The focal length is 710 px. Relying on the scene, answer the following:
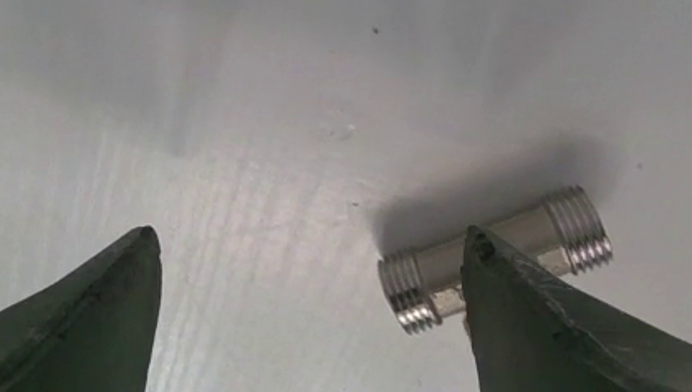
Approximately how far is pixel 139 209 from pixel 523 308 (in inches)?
3.96

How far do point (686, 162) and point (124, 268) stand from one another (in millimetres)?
131

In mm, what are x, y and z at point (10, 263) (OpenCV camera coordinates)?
(-84, 17, 176)

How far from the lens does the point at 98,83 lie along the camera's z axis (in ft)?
0.50

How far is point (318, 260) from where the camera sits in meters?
0.18

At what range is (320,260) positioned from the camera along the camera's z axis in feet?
0.59

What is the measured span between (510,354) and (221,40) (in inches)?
3.39

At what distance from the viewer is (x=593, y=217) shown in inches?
6.79

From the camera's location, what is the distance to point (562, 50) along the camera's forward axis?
0.509 ft

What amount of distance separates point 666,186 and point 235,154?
104mm

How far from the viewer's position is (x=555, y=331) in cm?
9.2

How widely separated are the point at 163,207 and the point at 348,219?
0.04 meters

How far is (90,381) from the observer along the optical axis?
0.10 metres

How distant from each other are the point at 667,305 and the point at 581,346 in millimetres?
123

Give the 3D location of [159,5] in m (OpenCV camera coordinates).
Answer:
(-0.039, -0.040, 0.145)

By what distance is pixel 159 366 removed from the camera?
19.6 cm

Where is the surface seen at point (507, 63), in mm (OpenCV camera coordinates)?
(35, -29, 156)

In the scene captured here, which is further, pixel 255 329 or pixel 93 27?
pixel 255 329

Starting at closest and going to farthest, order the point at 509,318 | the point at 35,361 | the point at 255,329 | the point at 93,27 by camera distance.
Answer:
1. the point at 35,361
2. the point at 509,318
3. the point at 93,27
4. the point at 255,329

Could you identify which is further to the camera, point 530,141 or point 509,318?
point 530,141

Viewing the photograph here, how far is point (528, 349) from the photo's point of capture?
0.10 meters

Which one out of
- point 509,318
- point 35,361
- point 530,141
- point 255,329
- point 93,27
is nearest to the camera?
point 35,361

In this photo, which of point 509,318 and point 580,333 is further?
point 509,318
